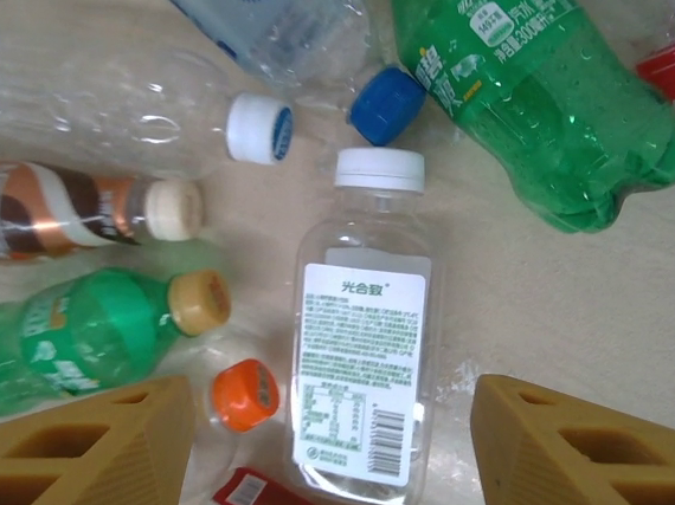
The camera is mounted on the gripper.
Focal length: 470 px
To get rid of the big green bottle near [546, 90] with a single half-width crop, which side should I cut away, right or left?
right
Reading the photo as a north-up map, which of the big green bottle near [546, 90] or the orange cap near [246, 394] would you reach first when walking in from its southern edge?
the orange cap
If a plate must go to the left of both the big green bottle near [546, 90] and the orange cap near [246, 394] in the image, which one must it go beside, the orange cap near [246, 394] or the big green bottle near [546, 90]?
the orange cap
